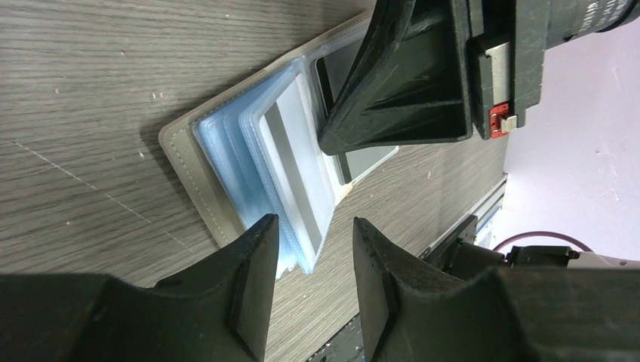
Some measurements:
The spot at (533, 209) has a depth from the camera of 0.635 metres.
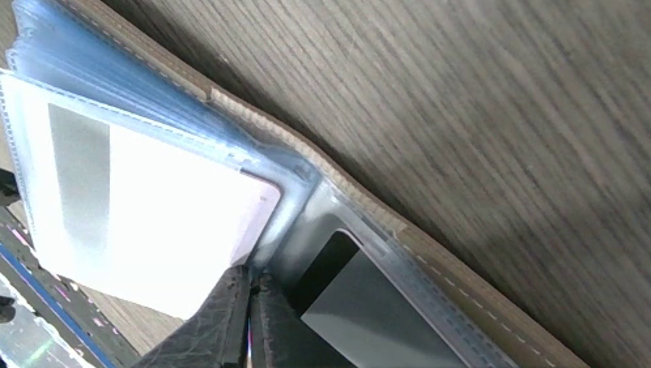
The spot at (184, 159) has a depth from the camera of 0.111 metres.
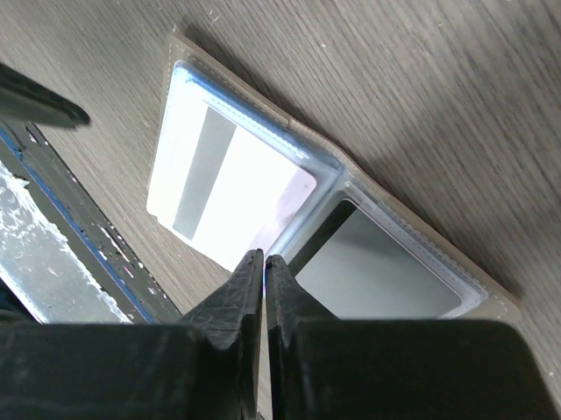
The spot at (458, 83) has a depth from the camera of 0.104 metres.
